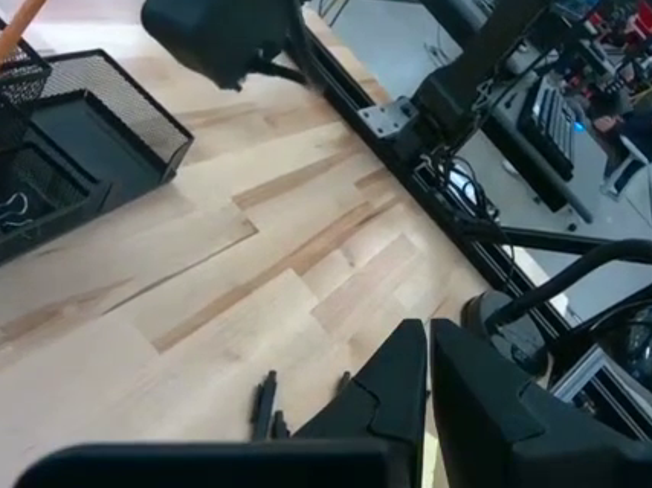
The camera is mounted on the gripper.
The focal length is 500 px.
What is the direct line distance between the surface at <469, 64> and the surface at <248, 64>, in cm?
38.1 centimetres.

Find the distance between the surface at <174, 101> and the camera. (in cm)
51.4 centimetres.

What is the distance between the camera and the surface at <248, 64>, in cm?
27.0 centimetres.

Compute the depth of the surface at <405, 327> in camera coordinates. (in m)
0.098 metres.

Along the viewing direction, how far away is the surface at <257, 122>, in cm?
57.8 centimetres.

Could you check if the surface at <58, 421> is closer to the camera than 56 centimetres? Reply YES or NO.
YES.

